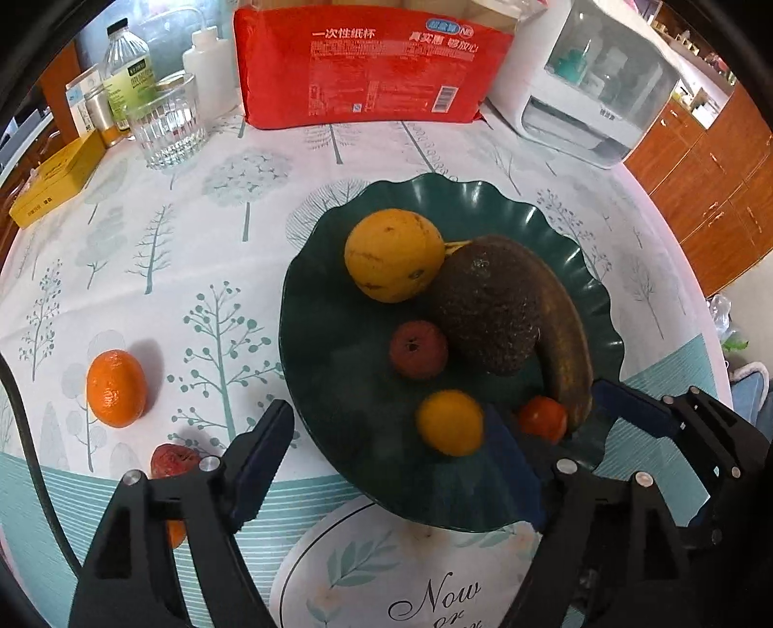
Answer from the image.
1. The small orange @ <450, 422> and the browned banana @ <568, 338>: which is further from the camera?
The browned banana
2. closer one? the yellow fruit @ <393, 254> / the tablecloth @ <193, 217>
The yellow fruit
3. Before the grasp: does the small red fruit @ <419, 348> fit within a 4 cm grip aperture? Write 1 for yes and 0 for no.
1
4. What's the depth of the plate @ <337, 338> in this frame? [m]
0.161 m
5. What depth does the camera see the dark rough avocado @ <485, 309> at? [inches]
5.3 in
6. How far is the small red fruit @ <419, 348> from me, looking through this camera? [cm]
14.7 cm
